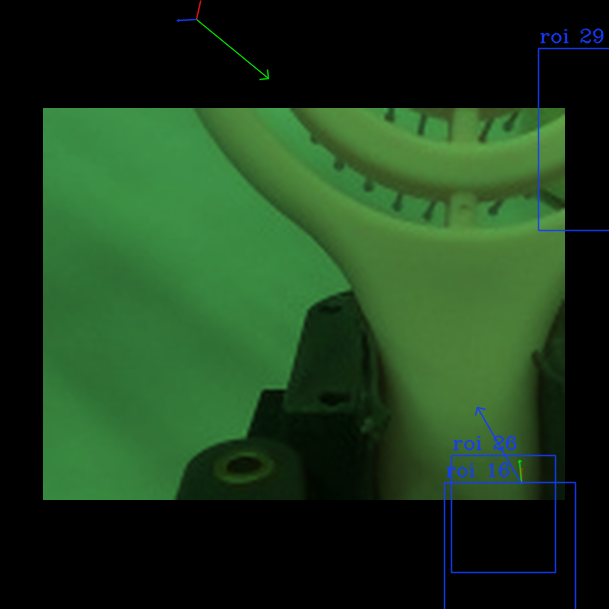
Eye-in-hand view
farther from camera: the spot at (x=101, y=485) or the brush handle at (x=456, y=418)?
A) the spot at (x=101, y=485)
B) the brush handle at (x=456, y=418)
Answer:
A) the spot at (x=101, y=485)
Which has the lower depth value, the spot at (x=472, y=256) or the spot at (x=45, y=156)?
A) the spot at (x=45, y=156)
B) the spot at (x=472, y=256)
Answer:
B) the spot at (x=472, y=256)
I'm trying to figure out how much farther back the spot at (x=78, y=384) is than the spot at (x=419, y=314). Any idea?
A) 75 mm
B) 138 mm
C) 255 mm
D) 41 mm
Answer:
B) 138 mm
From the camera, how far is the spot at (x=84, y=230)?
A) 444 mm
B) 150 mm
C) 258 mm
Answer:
C) 258 mm
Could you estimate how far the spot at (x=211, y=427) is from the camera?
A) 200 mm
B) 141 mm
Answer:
A) 200 mm
